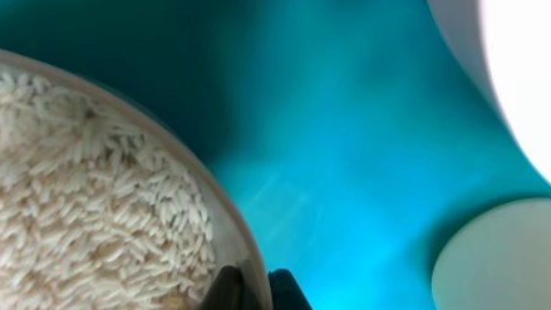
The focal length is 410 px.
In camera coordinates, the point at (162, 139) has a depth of 108 millimeters.
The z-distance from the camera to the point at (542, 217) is 123 millimeters.
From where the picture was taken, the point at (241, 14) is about 100 millimeters away.
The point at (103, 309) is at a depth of 121 millimeters.
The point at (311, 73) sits 109 millimeters from the camera.
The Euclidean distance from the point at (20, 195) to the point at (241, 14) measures 77 millimeters.
